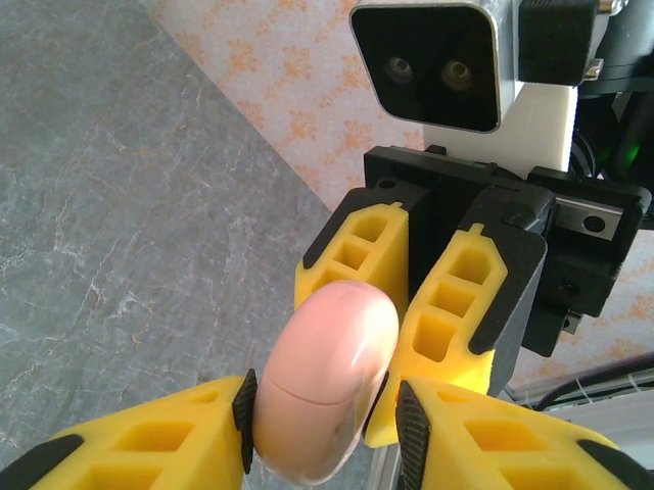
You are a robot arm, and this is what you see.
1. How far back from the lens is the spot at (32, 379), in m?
0.292 metres.
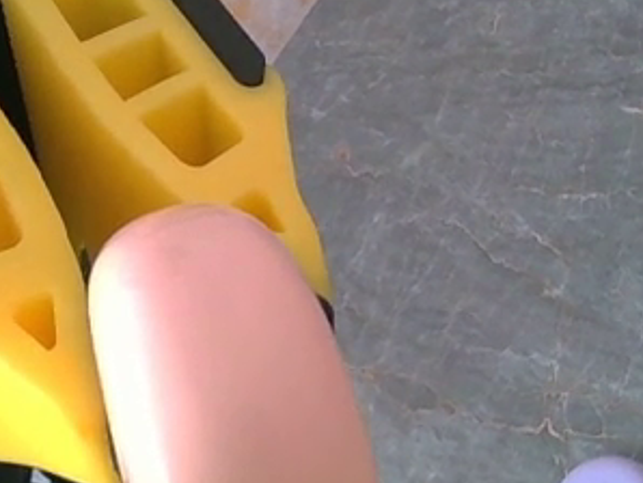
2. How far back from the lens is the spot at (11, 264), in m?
0.089 metres.
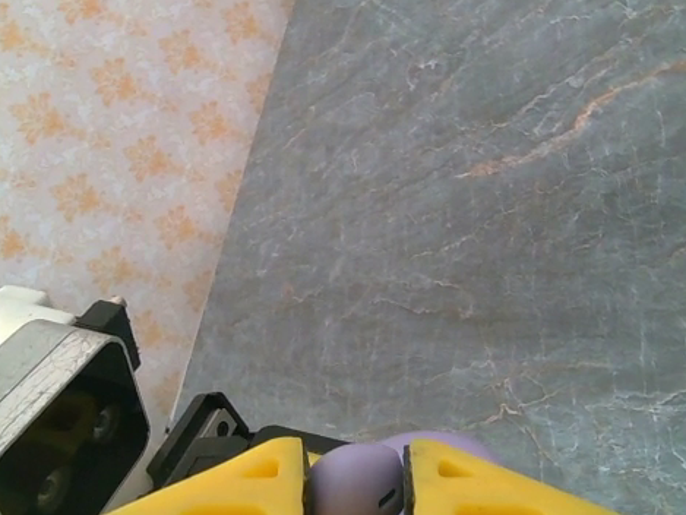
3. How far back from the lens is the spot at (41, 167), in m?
0.650 metres.
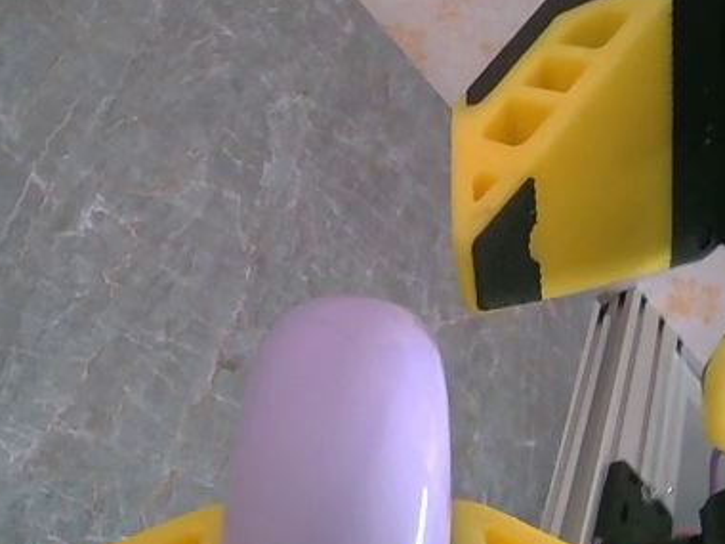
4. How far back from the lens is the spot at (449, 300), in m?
0.529 metres.
